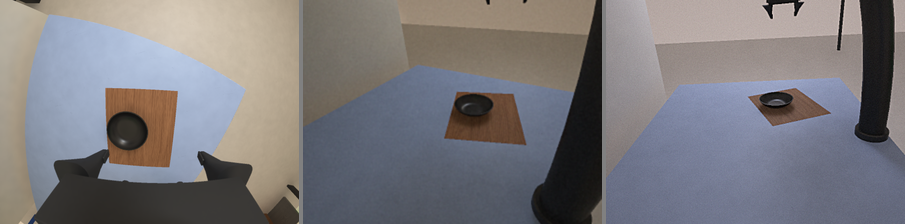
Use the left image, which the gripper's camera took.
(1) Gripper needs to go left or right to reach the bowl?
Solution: Relative to the end effector, the bowl falls on the left.
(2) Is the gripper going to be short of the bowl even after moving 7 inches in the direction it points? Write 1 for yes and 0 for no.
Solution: 1
